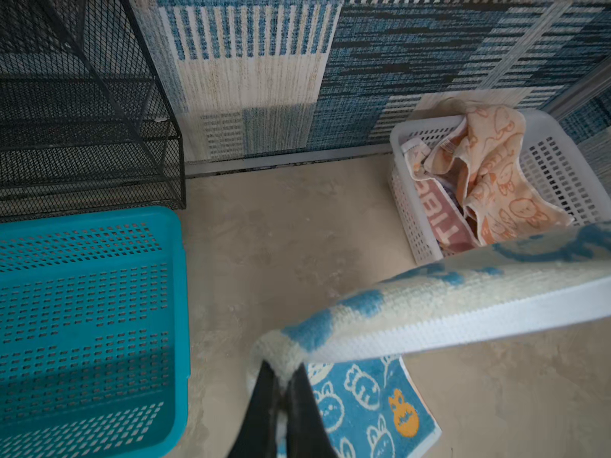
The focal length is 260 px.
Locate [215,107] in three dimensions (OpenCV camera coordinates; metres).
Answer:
(-0.149, -0.186, 0.404)

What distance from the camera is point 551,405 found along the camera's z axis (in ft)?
1.50

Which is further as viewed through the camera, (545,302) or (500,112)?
(500,112)

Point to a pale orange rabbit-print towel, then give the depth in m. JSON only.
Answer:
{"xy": [495, 171], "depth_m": 0.534}

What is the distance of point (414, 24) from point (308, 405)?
46.4 cm

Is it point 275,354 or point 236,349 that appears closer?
point 275,354

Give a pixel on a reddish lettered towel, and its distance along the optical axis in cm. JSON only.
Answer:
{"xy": [442, 213], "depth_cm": 49.3}

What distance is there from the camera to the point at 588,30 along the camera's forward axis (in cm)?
46.1

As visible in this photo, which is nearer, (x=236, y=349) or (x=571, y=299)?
(x=571, y=299)

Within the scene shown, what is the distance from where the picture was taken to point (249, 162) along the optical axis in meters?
0.51

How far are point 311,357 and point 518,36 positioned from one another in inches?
23.17

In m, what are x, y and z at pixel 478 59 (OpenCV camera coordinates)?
(0.295, -0.274, 0.461)

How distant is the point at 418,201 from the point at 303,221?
0.20m

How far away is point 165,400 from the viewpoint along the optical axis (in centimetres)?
33.6

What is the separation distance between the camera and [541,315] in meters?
0.11

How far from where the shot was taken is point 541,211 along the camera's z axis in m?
0.55

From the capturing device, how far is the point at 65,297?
0.36 metres

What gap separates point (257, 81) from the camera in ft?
1.26

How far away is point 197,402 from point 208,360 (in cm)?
5.1
